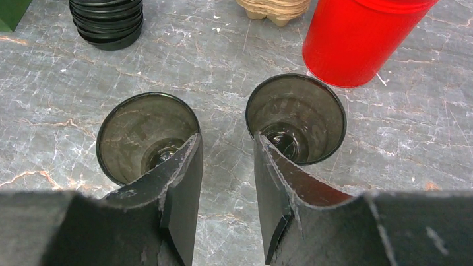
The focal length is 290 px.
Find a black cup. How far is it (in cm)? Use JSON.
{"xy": [149, 125], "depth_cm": 29.1}
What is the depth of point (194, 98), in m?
0.368
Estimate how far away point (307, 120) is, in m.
0.315
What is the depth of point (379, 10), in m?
0.260
